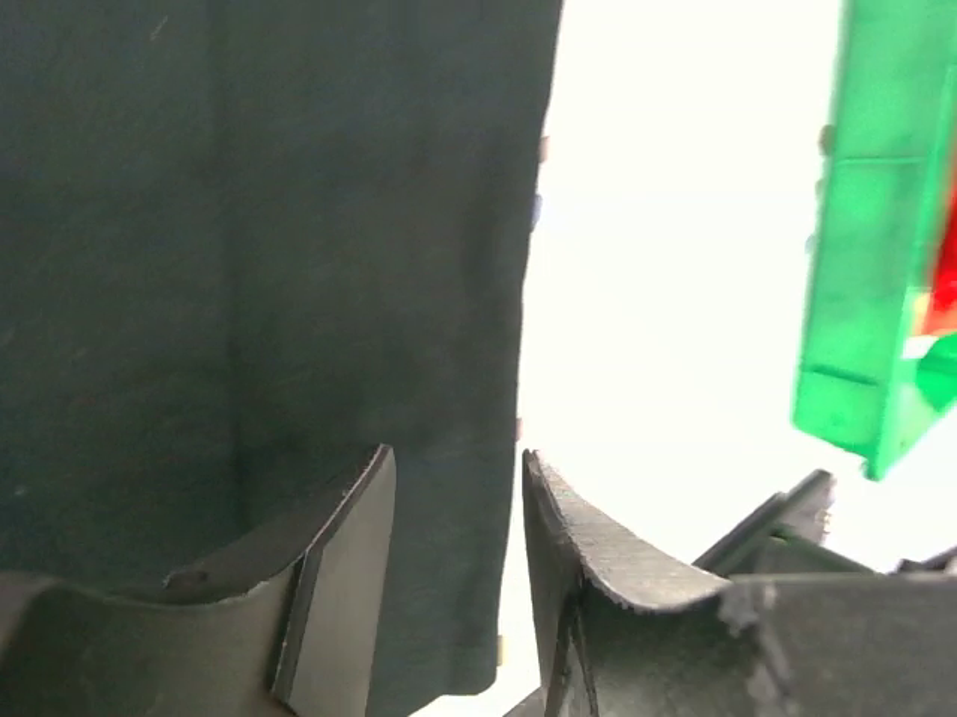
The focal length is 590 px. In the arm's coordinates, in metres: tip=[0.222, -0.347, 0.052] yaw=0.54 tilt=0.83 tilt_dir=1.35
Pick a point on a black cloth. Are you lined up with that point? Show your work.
Black cloth: at (266, 200)
Where the gripper would land, going straight down: (378, 412)
Error right in the image ≈ -0.029 m
Error up in the image ≈ 0.063 m
Image right, in the arm's axes = (cos(yaw), sin(yaw)) = (cos(0.54), sin(0.54)) = (0.858, 0.514)
Image up, in the arm's axes = (-sin(yaw), cos(yaw)) = (-0.514, 0.858)
Move = error right × image right + error up × image up = -0.029 × (0.858, 0.514) + 0.063 × (-0.514, 0.858) = (-0.057, 0.039) m
Target = tip + move = (0.222, -0.347) + (-0.057, 0.039) = (0.165, -0.308) m
Length of the move = √((-0.057)² + 0.039²) = 0.069 m
Lined up (within 0.02 m)? 0.069 ≥ 0.02, so no
